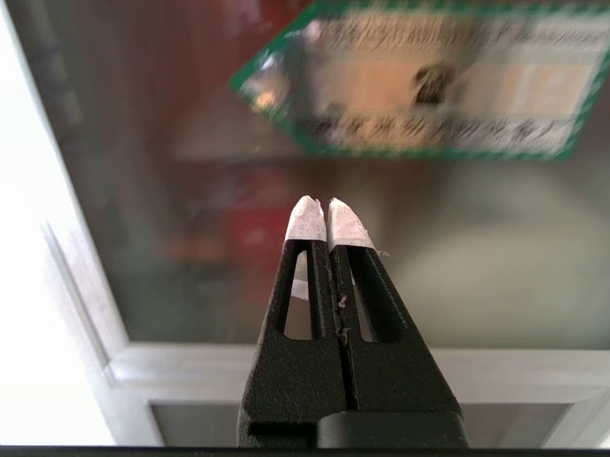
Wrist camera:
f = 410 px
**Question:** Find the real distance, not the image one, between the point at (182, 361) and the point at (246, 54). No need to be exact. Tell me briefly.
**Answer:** Close to 0.35 meters.

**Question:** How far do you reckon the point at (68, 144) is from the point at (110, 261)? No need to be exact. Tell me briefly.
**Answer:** Approximately 0.12 meters.

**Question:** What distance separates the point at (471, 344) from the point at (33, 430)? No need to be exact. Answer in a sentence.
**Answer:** I'd say 1.02 meters.

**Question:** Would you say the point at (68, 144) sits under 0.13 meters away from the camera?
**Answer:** nope

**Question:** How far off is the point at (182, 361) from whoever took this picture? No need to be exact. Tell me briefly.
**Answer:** Approximately 0.47 meters.

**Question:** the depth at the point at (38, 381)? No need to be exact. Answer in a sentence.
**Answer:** The point at (38, 381) sits about 0.84 meters away.

